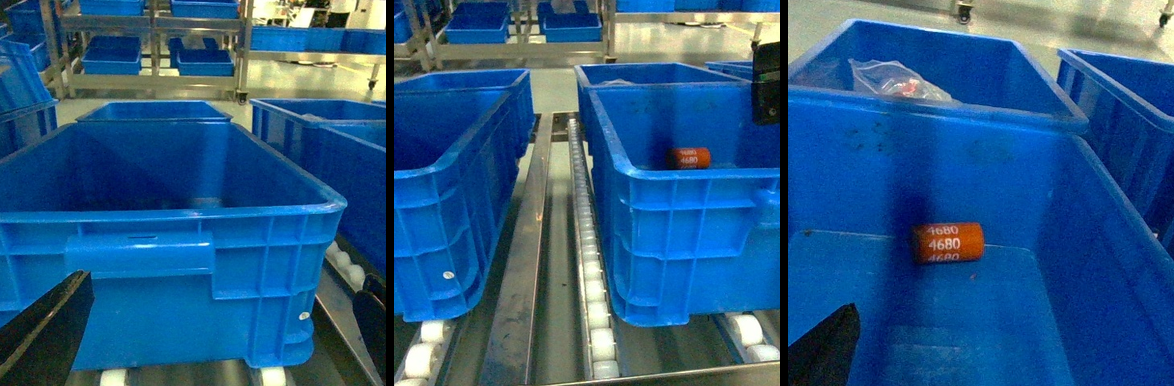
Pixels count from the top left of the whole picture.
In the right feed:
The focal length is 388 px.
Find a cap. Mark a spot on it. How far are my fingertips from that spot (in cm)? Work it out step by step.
Where the fingertips would meet: at (1004, 316), depth ≈ 10.1 cm
Cap: at (947, 244), depth ≈ 43.6 cm
Forward = object depth - fingertip depth = 43.6 - 10.1 = 33.5 cm
Right of the fingertips ≈ -3.5 cm
Down from the fingertips ≈ -0.5 cm
Total distance = sqrt(forward^2 + right^2 + down^2) = sqrt(33.5^2 + (-3.5)^2 + (-0.5)^2) = 33.7 cm
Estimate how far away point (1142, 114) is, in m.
0.51
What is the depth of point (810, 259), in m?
0.43
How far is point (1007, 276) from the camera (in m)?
0.46
